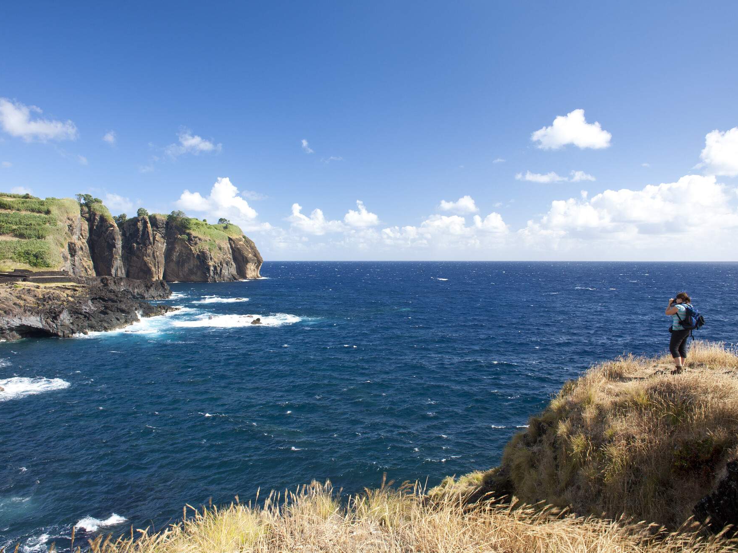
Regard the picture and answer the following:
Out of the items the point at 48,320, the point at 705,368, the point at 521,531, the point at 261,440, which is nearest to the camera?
the point at 521,531

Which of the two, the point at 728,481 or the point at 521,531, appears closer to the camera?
the point at 521,531

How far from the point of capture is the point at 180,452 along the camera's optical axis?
20.2 meters

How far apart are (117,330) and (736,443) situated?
59.2 meters

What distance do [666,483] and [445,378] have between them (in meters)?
24.2

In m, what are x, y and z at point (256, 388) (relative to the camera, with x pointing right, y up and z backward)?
(-9.27, -9.28, -29.60)

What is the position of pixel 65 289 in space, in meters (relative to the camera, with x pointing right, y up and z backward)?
(-43.68, -1.99, -51.16)

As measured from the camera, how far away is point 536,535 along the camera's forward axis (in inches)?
210

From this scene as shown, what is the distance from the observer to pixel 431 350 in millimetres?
40419

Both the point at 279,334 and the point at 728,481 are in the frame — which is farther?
the point at 279,334

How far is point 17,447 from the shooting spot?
2022 cm

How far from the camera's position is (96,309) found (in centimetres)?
5036

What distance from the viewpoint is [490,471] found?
12827 millimetres

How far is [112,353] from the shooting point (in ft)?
125

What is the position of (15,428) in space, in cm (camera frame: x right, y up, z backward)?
(-2225, -957, -2232)

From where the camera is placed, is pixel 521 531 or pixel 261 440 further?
pixel 261 440

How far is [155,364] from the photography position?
3487 centimetres

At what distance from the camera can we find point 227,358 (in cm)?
3759

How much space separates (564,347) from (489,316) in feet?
66.3

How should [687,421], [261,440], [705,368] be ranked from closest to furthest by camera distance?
[687,421] < [705,368] < [261,440]

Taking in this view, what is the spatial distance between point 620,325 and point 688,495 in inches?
2101

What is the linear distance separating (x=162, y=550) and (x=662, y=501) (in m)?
9.51

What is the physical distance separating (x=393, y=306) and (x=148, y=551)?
67.9 m
